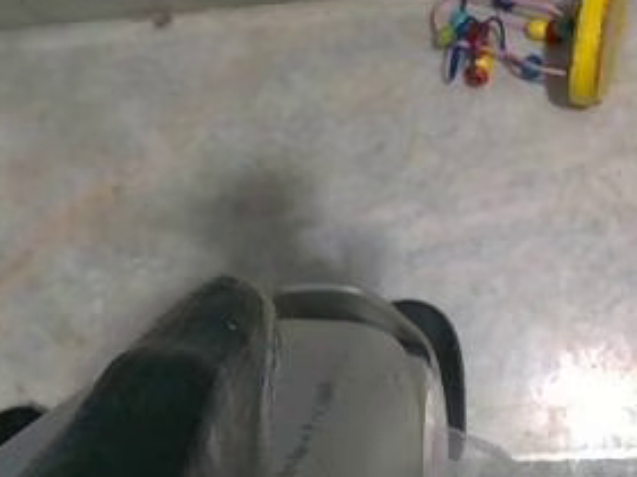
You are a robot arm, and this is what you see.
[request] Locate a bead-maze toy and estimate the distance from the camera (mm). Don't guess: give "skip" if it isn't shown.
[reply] (538, 26), 625 mm
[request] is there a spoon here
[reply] No.
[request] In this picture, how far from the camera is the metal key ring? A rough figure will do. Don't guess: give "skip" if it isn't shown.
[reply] skip
